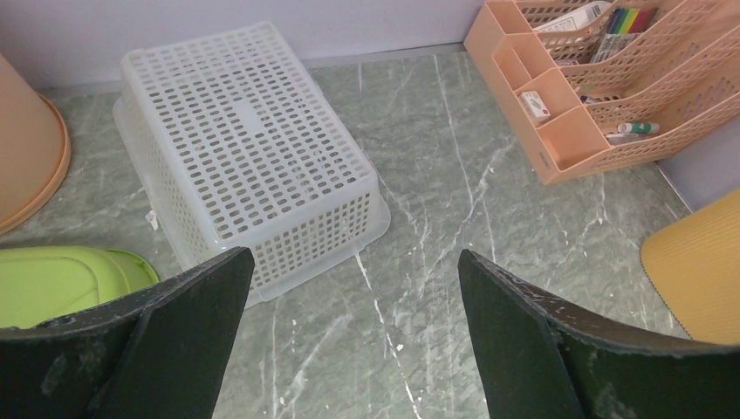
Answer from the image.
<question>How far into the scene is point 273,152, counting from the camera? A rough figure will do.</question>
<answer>About 41 cm.</answer>
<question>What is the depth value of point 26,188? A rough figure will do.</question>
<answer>Approximately 41 cm.</answer>
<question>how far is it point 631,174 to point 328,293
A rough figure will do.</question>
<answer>About 58 cm.</answer>
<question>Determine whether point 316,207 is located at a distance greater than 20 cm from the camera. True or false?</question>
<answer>True.</answer>
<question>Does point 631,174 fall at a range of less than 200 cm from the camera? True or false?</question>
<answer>True.</answer>
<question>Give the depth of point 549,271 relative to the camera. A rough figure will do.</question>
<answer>About 54 cm from the camera.</answer>
